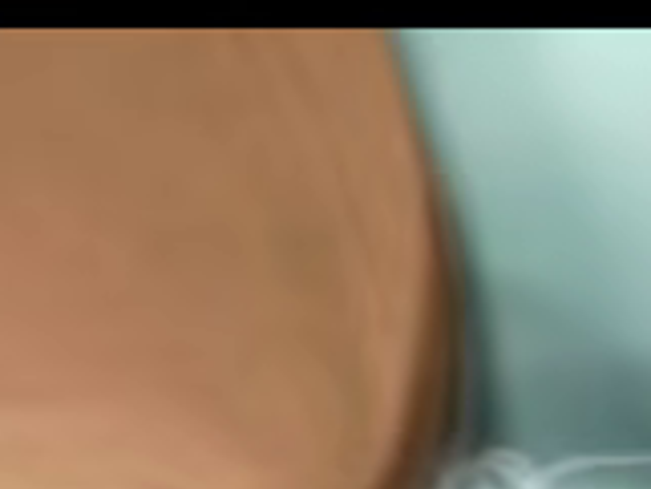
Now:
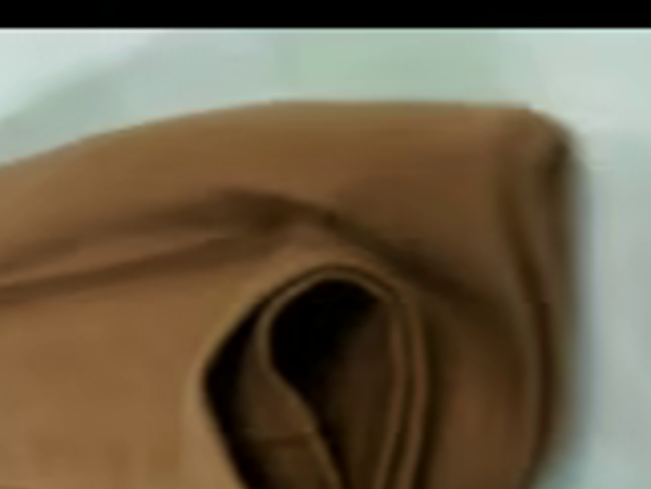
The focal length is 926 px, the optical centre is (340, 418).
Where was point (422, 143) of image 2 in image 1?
out of view
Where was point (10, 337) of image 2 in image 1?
out of view
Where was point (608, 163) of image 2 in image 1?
out of view
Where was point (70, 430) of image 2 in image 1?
out of view
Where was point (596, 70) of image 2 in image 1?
out of view
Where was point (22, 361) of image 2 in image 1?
out of view
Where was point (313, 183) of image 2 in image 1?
out of view
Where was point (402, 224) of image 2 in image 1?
out of view
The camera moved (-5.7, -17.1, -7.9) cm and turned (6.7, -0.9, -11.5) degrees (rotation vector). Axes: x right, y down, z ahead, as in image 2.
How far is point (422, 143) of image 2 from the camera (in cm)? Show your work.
In image 1: out of view, so can't triangulate
Estimated depth ≈ 14.1 cm
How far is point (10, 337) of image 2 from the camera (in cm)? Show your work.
In image 1: out of view, so can't triangulate
Estimated depth ≈ 19.1 cm
